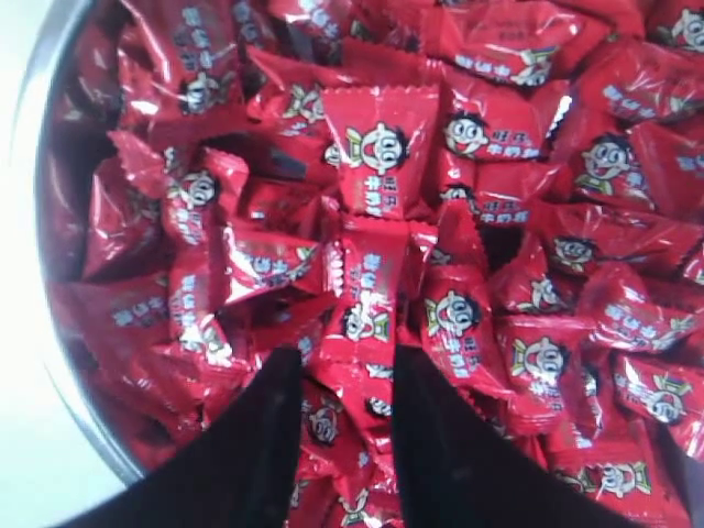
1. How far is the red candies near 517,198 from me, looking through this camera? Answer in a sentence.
Relative to the camera, the red candies near 517,198 sits at a depth of 15.2 centimeters.
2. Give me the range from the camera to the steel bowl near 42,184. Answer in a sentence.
Relative to the camera, the steel bowl near 42,184 sits at a depth of 14.7 centimeters.
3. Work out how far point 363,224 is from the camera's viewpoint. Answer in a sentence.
Point 363,224 lies at roughly 15.6 centimeters from the camera.
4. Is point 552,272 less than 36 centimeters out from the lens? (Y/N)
Y
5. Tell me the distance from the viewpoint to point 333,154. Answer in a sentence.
Point 333,154 lies at roughly 15.9 centimeters from the camera.
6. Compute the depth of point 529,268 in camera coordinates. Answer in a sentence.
Relative to the camera, point 529,268 sits at a depth of 15.9 centimeters.
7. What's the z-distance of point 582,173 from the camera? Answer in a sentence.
In this image, the depth of point 582,173 is roughly 15.6 centimeters.
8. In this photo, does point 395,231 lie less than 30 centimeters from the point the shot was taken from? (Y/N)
Y
